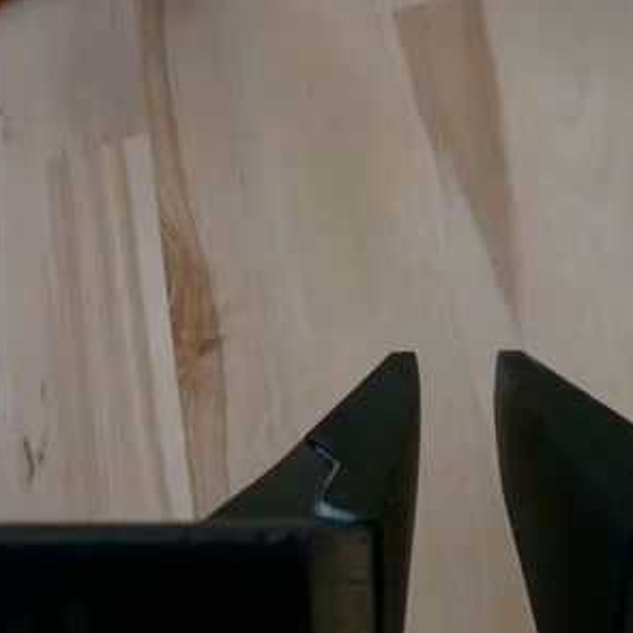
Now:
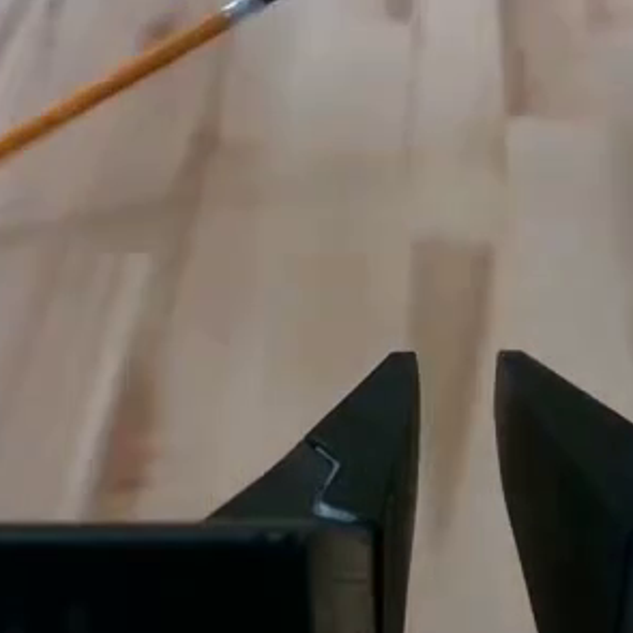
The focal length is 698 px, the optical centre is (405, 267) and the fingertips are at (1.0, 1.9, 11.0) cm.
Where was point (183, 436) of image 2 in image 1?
[240, 290]
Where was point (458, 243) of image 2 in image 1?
[439, 0]
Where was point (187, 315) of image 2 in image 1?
[199, 178]
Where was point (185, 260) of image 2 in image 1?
[177, 125]
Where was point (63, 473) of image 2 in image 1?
[143, 352]
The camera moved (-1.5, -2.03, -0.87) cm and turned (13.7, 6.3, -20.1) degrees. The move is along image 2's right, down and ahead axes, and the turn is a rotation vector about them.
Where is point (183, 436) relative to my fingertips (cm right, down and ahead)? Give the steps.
Same point in image 1: (240, 290)
Lens distortion: small
Without the rotation = (240, 290) rotated by (-13.7, -6.3, 20.1) degrees = (124, 385)
Shift in x = 124 − 183 = -59 px
Pixels from centre = 124 − 405 = -281 px
Depth = (focal length × move right − pixels from centre × move ahead) / shift = (698 × (-1.5) − (-281) × (-0.87)) / (-59) = (-1047 − 244.47) / (-59) = -1291.47 / (-59) = 21.9 cm
Right of the camera = (x − centre x) × depth / focal length = (183 − 405) × 21.9 / 698 = -7.0 cm
Down from the camera = (y − centre y) × depth / focal length = (436 − 267) × 21.9 / 698 = 5.3 cm
Offset = (right, down, depth) − fingertips = (-7.0, 5.3, 21.9) − (1.0, 1.9, 11.0) = (-8.0, 3.4, 10.9) cm
Between the fingers? no
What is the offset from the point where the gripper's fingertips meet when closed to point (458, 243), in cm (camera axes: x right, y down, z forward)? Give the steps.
Same point in image 1: (439, 0)
Lens distortion: small
Without the rotation = (439, 0) rotated by (-13.7, -6.3, 20.1) degrees = (420, 189)
Shift in y = 189 − 243 = -54 px
Pixels from centre = 189 − 267 = -78 px
Depth = (focal length × move down − pixels from centre × move ahead) / shift = (698 × (-2.03) − (-78) × (-0.87)) / (-54) = (-1416.94 − 67.86) / (-54) = -1484.8 / (-54) = 27.5 cm
Right of the camera = (x − centre x) × depth / focal length = (458 − 405) × 27.5 / 698 = 2.1 cm
Down from the camera = (y − centre y) × depth / focal length = (243 − 267) × 27.5 / 698 = -0.9 cm
Offset = (right, down, depth) − fingertips = (2.1, -0.9, 27.5) − (1.0, 1.9, 11.0) = (1.1, -2.8, 16.5) cm
Between the fingers? no
